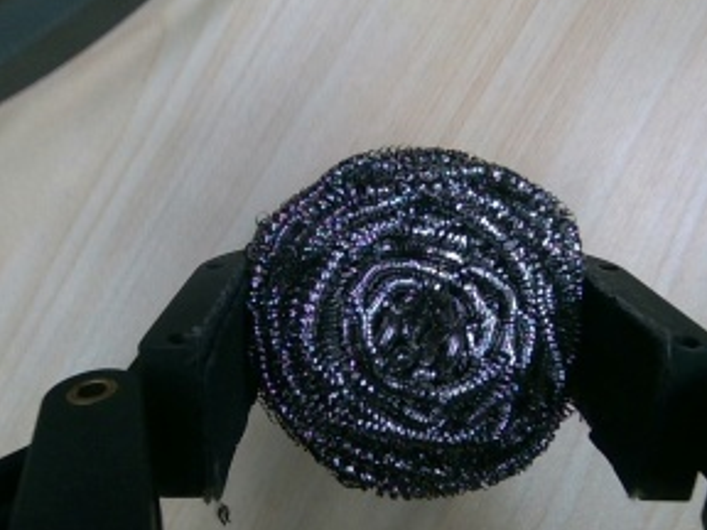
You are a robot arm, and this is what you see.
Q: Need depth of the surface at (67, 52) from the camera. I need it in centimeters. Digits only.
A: 14.4
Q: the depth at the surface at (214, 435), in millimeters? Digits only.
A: 73
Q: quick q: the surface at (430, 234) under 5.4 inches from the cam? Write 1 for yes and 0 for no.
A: 1
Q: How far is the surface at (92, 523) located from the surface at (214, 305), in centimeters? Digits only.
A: 3.5
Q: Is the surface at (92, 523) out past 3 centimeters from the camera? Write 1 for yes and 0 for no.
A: 1
